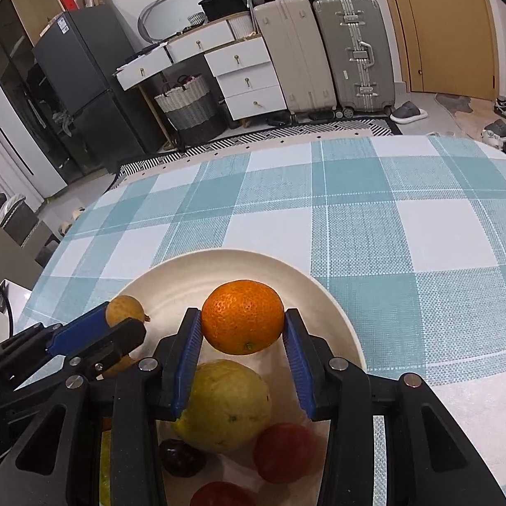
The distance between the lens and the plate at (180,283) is 190 mm.
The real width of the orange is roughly 39 mm.
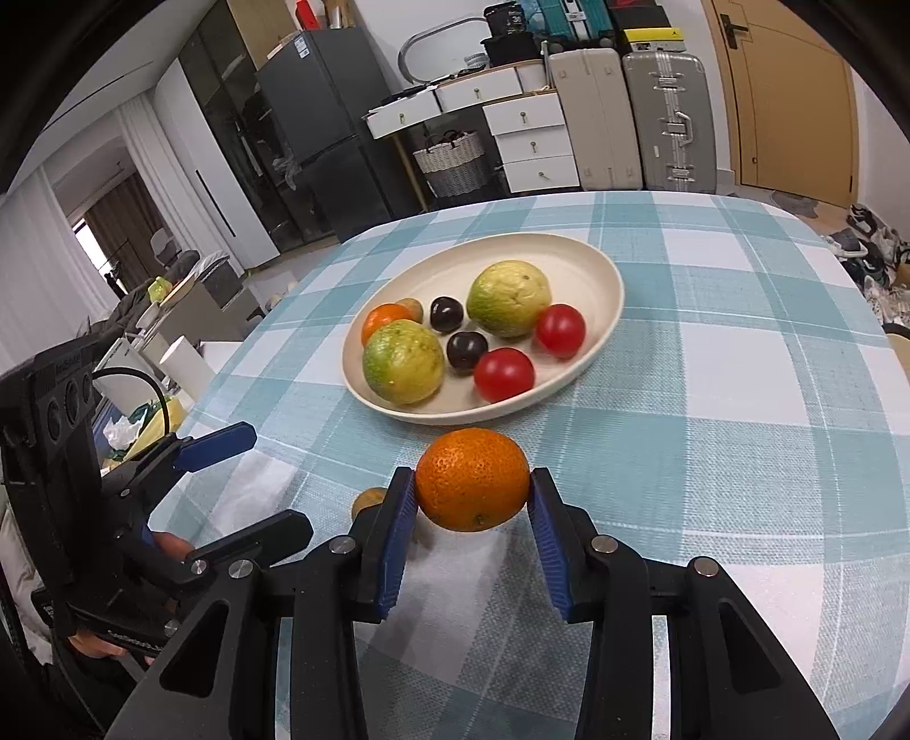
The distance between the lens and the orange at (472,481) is 106 mm.
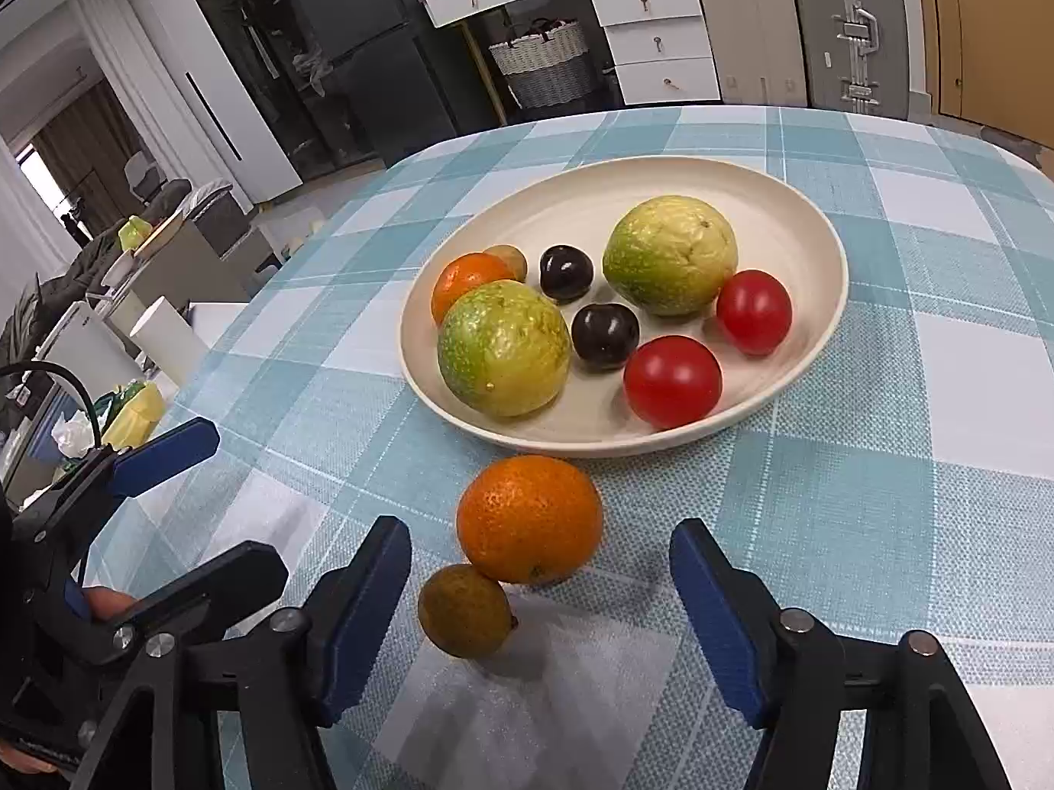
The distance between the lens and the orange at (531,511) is 115 mm.
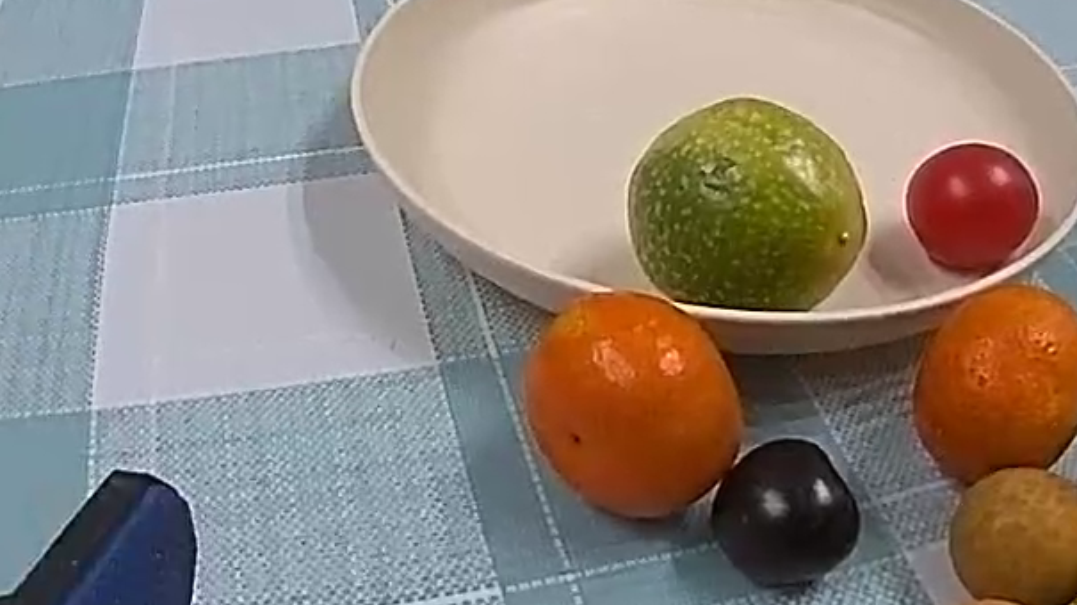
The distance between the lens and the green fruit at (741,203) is 214 mm.
